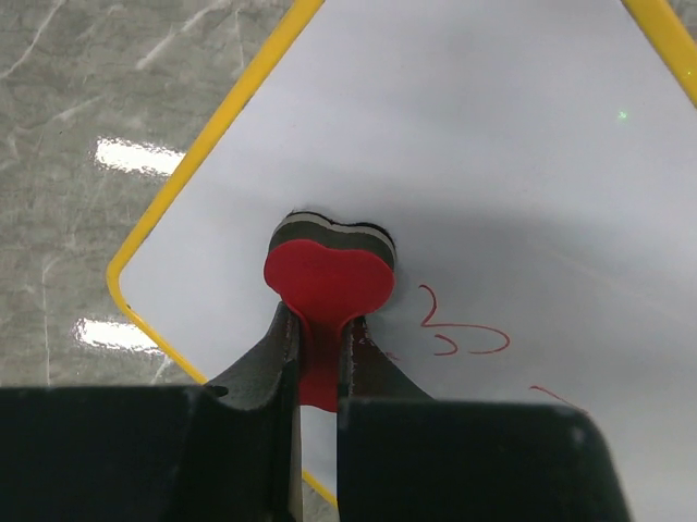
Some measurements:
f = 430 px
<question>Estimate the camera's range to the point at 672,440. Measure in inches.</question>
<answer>6.4 inches</answer>
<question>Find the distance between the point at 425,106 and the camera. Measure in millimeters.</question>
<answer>132 millimeters</answer>
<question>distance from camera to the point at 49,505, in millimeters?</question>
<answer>33 millimeters</answer>
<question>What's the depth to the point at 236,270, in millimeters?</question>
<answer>160 millimeters</answer>
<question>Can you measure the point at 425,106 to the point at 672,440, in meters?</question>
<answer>0.157 meters</answer>
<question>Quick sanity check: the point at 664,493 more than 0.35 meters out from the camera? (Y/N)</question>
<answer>N</answer>
